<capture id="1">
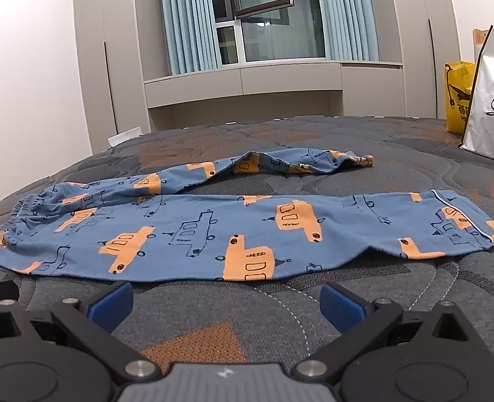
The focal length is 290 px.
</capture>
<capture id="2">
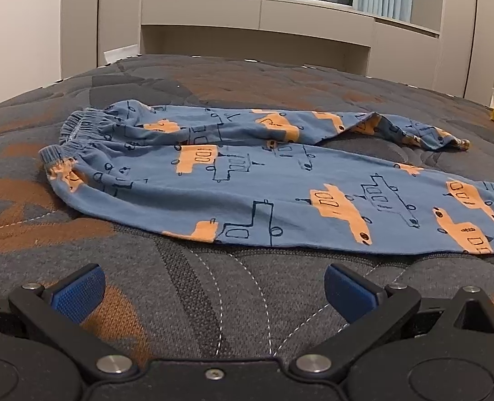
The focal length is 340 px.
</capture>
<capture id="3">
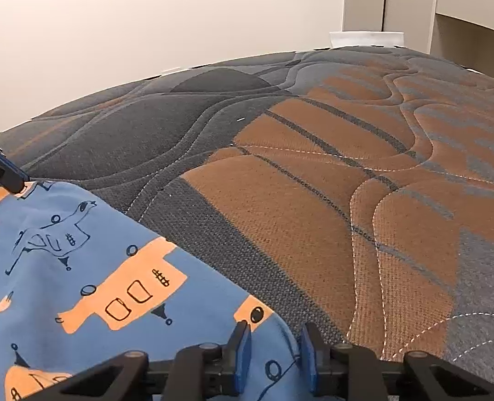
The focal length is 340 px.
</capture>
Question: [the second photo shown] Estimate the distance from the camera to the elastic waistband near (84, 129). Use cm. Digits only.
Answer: 34

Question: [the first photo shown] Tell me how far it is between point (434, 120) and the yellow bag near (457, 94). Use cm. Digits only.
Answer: 57

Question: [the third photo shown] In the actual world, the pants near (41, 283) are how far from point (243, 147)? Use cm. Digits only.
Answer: 22

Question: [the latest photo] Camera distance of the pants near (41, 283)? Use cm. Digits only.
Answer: 16

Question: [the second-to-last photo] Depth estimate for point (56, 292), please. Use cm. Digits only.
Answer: 10

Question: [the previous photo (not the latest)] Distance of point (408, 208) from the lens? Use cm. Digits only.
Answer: 31

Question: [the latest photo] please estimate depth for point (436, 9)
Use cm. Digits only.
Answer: 119

